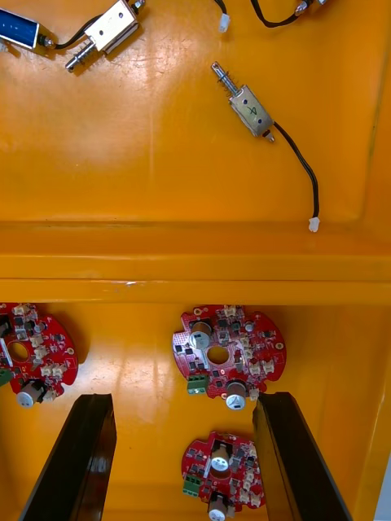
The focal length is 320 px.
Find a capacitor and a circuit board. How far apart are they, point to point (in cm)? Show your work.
Capacitor: pixel (236, 395), depth ≈ 25.3 cm
Circuit board: pixel (254, 350), depth ≈ 25.4 cm
Difference in the image plane ≈ 3.8 cm
Depth difference = 25.4 − 25.3 = 0.1 cm
Distance = √(difference in the image plane² + depth difference²) = √(3.8² + 0.1²) = 3.8 cm
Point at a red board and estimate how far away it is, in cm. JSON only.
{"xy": [197, 457], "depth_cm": 29.9}
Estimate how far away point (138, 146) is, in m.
0.22
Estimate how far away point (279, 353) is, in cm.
25.2
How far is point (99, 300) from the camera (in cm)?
18.8
